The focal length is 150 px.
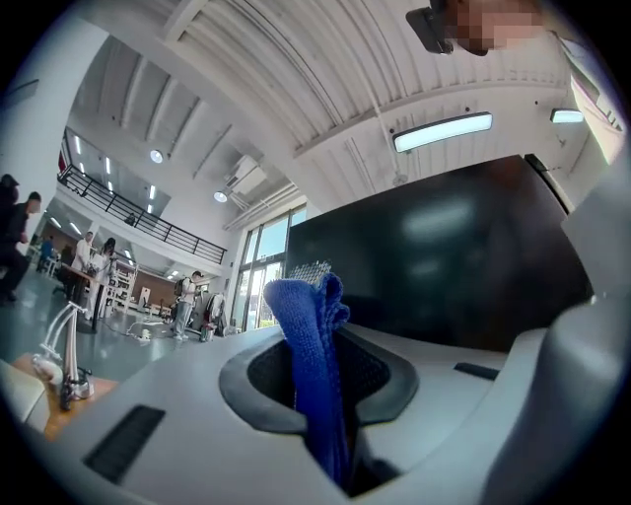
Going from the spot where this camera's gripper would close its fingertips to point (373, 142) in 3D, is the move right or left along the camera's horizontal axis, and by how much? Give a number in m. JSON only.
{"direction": "right", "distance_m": 0.709}

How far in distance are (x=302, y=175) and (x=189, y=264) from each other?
6024 mm

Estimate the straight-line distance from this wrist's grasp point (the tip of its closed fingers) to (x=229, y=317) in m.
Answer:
6.460

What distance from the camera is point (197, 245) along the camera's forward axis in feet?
17.530

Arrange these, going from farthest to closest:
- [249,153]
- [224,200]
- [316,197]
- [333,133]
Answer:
1. [224,200]
2. [249,153]
3. [316,197]
4. [333,133]

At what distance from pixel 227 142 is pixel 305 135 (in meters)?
4.710

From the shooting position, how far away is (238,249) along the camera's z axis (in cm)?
596.3

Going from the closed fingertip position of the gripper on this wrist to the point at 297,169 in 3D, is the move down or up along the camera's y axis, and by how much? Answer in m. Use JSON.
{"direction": "up", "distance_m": 1.024}

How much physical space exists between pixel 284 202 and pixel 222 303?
174.71 inches

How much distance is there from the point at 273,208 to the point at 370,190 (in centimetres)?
416.1

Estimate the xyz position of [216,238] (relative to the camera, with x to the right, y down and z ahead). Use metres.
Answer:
(-4.473, -0.542, 6.080)

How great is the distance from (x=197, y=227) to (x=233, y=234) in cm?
167.9

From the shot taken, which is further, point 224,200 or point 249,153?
point 224,200

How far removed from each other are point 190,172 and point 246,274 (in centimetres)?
515.9

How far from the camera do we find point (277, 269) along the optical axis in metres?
4.713

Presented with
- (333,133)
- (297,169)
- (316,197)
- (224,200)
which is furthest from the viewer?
(224,200)

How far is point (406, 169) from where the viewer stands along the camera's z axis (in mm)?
1824

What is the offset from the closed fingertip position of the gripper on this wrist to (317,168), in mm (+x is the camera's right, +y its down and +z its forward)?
(39, -1190, 1803)

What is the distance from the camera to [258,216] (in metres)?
5.880

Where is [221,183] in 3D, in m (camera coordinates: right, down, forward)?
(-4.084, -2.904, 5.606)

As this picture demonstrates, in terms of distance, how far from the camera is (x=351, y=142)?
5.075ft

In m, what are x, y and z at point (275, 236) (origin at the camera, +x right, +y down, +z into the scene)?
(-1.441, -0.513, 5.391)

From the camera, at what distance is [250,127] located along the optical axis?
45.87 inches

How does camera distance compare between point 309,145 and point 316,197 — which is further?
point 316,197

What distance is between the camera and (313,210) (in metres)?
4.304

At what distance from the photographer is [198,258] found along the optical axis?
207.95 inches
